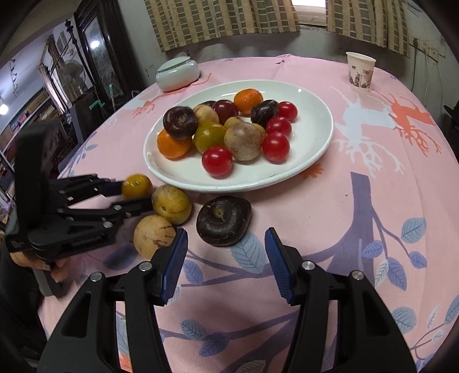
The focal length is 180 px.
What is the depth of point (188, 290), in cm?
13.0
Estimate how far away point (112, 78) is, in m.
1.081
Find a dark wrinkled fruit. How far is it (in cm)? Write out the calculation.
Position in the image: (224, 219)
Endpoints: (198, 215), (248, 227)
Size in pixels = √((248 − 198)² + (227 − 215)²) = 51 px
Real size ≈ 4.4 cm
Distance from the camera = focal length × real size ÷ size in pixels = 180 × 4.4 ÷ 51 = 15.5 cm
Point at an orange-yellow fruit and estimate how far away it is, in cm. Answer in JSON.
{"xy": [137, 186], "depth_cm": 16.8}
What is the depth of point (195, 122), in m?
0.193
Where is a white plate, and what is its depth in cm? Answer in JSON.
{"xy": [229, 186], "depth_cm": 14.0}
